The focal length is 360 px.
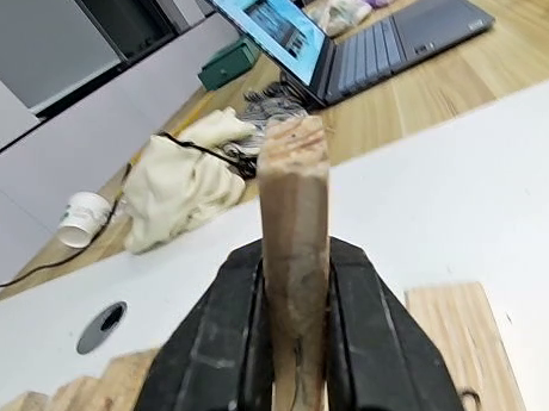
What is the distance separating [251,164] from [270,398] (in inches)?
17.25

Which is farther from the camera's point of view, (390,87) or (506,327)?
(390,87)

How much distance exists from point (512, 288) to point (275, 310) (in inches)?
6.25

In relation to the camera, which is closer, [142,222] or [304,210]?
[304,210]

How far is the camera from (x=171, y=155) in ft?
1.41

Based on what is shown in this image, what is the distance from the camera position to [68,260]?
0.64 meters

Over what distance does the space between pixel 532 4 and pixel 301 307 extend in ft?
1.81

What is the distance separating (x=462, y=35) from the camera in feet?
1.52

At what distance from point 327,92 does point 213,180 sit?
0.811ft

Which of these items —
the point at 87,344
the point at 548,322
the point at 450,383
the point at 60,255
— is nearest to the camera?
the point at 450,383

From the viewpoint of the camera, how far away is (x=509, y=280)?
0.18 metres

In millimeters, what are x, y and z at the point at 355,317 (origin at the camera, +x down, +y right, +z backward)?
(20, 14, -62)

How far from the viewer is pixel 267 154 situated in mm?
67

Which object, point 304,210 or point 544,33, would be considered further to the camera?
point 544,33

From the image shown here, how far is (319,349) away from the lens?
73mm

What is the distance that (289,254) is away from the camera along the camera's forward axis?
6.6 centimetres

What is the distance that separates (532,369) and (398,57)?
0.48m

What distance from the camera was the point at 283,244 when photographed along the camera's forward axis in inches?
2.61

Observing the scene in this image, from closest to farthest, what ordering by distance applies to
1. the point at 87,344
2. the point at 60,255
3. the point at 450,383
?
the point at 450,383, the point at 87,344, the point at 60,255

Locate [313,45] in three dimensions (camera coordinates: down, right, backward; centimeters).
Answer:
(-29.8, 7.4, -70.7)

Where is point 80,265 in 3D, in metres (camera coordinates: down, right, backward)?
(0.095, -0.305, -0.580)

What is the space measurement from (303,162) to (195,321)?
0.03 metres

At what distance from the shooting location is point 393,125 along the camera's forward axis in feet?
1.28
